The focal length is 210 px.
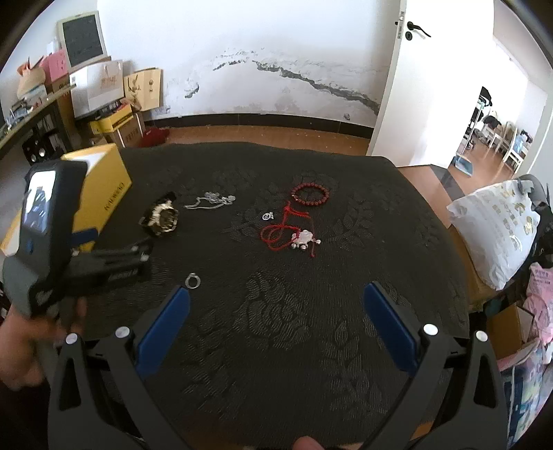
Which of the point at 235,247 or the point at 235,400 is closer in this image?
the point at 235,400

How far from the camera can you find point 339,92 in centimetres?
129.3

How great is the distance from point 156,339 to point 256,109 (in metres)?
1.688

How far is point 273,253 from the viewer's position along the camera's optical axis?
30.4 centimetres

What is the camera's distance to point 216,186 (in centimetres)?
39.1

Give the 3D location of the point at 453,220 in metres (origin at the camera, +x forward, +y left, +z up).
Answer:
(0.642, -0.716, 0.027)

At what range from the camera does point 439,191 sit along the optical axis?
3.978ft

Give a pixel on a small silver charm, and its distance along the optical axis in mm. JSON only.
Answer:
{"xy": [267, 216], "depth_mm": 347}

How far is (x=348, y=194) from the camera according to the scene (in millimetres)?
394

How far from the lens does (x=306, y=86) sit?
4.230 feet

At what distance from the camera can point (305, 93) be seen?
1334 mm

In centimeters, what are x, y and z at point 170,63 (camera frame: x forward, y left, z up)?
(110.5, 82.0, 125.8)

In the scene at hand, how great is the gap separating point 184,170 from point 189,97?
1.403 m

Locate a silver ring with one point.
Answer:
[193,280]

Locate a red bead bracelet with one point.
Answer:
[309,196]

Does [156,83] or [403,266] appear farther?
[156,83]

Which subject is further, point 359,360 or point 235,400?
point 359,360

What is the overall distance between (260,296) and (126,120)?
1.582 metres

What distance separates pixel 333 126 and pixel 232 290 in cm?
160.5

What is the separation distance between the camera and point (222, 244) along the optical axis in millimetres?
309
